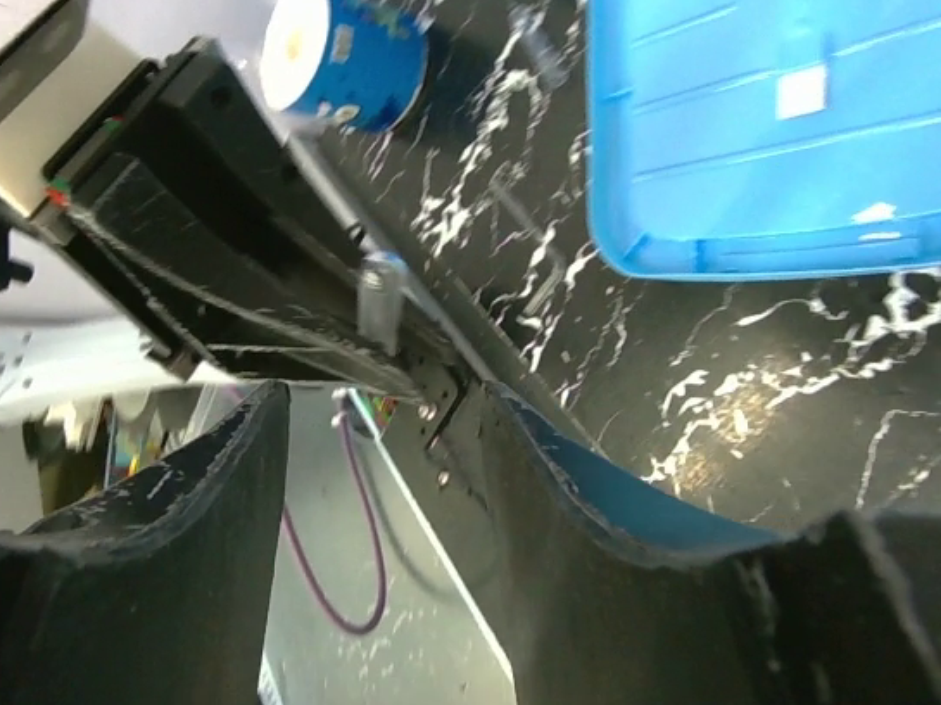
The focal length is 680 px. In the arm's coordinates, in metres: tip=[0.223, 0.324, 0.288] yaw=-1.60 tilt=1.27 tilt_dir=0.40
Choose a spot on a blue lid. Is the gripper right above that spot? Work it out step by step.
Blue lid: pixel (765, 16)
Spot straight below the gripper: (868, 409)
Offset right in the picture ≈ -0.016 m
Offset up in the picture ≈ 0.200 m
Picture right, in the arm's axes = (cos(yaw), sin(yaw)) = (cos(-1.60), sin(-1.60)) = (-0.029, -1.000)
Picture up, in the arm's axes = (-sin(yaw), cos(yaw)) = (1.000, -0.029)
Move = offset right · picture right + offset up · picture up = -0.016 · (-0.029, -1.000) + 0.200 · (1.000, -0.029) = (0.200, 0.010) m
Goal = tip + move = (0.223, 0.324) + (0.200, 0.010) = (0.423, 0.334) m
Length of the move = √(0.200² + 0.010²) = 0.200 m
Lined up (within 0.02 m)? 0.200 ≥ 0.02, so no
